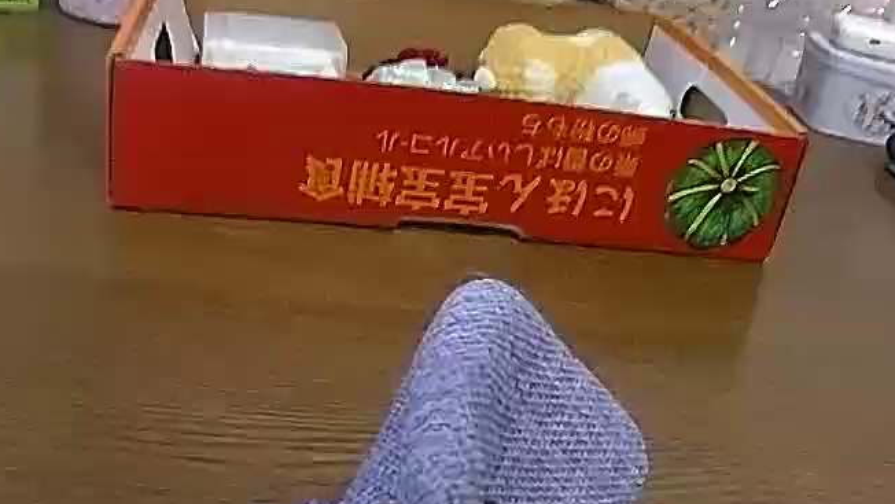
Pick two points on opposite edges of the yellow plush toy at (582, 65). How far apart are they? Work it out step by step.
Physical size ≈ 10.6 cm
Endpoints: (480, 53), (656, 75)
Size in pixels = √((656 − 480)² + (75 − 53)²) = 177 px
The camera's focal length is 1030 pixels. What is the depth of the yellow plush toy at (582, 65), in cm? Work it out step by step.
Depth = focal length × physical size ÷ size in pixels = 1030 × 10.6 ÷ 177 = 61.7 cm
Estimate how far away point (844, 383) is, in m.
0.409
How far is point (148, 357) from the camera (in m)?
0.350
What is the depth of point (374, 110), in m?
0.431
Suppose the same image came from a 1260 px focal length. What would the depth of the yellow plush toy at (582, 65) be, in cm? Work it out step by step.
Depth = focal length × physical size ÷ size in pixels = 1260 × 10.6 ÷ 177 = 75.5 cm
